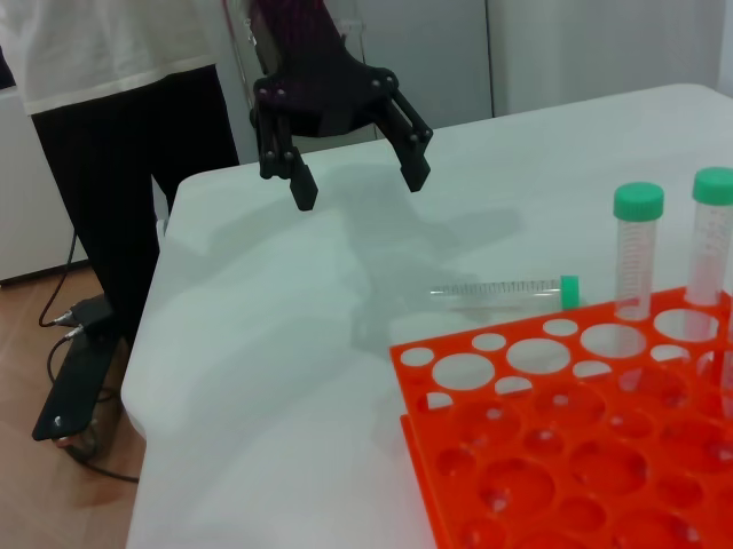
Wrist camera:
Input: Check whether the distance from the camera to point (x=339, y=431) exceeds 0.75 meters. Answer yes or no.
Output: No
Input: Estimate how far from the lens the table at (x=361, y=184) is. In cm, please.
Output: The depth is 70.3 centimeters.
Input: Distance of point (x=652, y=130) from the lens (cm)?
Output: 72.5 centimeters or so.
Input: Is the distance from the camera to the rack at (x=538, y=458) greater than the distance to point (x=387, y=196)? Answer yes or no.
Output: No
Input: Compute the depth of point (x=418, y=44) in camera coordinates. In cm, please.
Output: Looks like 163.7 centimeters.
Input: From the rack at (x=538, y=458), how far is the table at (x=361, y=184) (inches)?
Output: approx 18.5 inches
